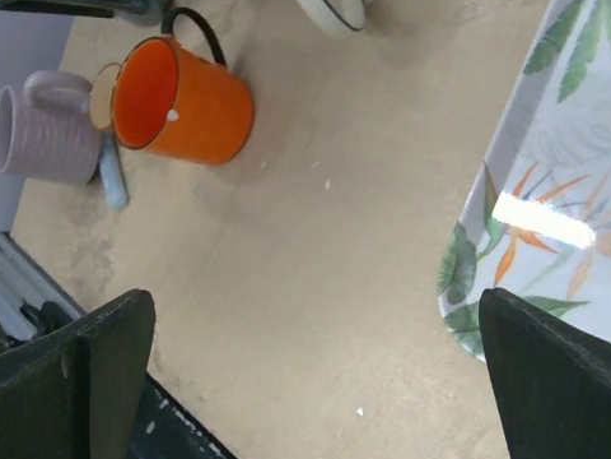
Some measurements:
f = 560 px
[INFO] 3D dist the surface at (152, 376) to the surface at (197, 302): 0.093 m
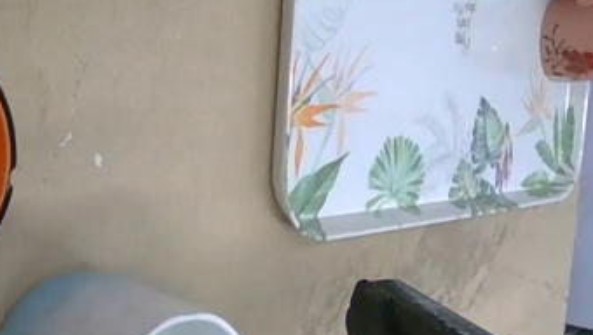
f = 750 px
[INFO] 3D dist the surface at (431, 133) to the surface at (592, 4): 0.220 m
